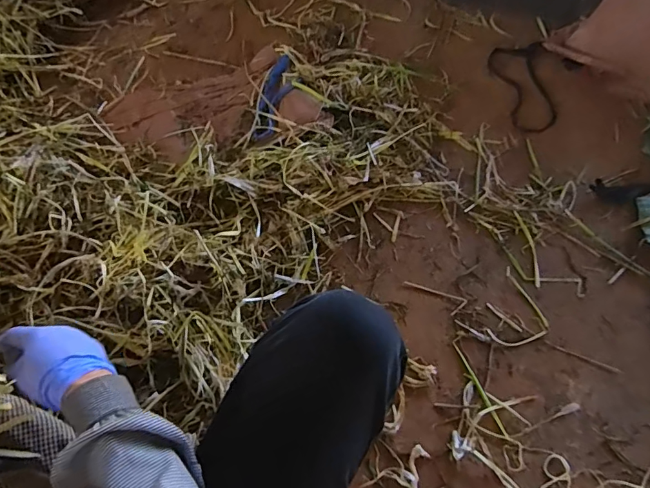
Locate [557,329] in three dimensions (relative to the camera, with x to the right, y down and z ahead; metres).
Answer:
(0.409, 0.151, 0.830)

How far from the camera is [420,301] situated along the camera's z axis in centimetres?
85.0

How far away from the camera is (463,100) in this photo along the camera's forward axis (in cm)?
109.3

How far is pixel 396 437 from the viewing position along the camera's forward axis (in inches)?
28.79

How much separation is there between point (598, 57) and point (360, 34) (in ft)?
1.88

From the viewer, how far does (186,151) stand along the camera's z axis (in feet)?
3.27

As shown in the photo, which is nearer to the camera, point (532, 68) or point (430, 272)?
point (430, 272)

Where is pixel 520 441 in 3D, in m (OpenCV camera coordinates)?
(0.305, 0.311, 0.734)

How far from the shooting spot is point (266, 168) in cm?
91.8

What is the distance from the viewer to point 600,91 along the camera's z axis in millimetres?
1099

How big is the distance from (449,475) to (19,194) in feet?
3.03

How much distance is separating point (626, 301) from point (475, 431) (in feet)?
1.24

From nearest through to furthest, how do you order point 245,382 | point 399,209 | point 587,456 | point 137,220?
point 245,382 → point 587,456 → point 137,220 → point 399,209

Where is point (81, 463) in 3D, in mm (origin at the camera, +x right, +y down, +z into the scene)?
(-194, 174, 347)

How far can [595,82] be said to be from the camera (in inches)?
43.81

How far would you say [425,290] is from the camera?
0.86m

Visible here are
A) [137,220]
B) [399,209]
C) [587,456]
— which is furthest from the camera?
[399,209]

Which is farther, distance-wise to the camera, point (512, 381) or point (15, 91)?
point (15, 91)

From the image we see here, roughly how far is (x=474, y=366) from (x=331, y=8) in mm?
1019

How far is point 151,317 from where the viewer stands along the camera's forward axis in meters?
0.73

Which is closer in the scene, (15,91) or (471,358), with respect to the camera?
(471,358)

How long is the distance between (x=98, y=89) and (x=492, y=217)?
988 mm

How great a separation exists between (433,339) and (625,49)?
84.6cm
